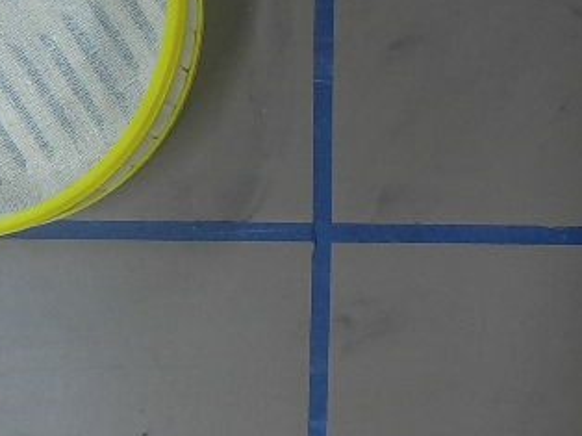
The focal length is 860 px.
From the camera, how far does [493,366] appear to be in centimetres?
45.3

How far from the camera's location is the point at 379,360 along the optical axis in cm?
45.3

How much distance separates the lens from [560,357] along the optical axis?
0.453 metres

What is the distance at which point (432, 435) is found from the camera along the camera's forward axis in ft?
1.496

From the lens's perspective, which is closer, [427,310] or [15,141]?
[15,141]

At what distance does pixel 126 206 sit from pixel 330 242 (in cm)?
10.6

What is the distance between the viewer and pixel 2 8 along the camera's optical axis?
412 mm

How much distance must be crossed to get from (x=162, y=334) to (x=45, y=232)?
0.259 feet

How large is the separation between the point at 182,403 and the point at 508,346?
0.582 feet

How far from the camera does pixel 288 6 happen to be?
0.438 metres

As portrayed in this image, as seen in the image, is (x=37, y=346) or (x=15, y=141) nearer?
(x=15, y=141)

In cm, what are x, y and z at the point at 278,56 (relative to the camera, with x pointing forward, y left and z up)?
(44.0, 0.6, 8.1)

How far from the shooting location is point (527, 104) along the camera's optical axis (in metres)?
0.442

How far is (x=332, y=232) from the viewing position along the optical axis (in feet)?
1.466

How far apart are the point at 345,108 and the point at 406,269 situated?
9.0 centimetres

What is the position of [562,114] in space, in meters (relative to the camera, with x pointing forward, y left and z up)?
(0.442, -0.141, 0.054)

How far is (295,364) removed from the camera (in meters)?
0.453

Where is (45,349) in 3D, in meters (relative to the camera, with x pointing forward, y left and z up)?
(0.452, 0.128, -0.069)

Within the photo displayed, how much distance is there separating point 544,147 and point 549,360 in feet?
0.375

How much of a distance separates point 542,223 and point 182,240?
0.189m

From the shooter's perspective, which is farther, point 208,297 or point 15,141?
point 208,297
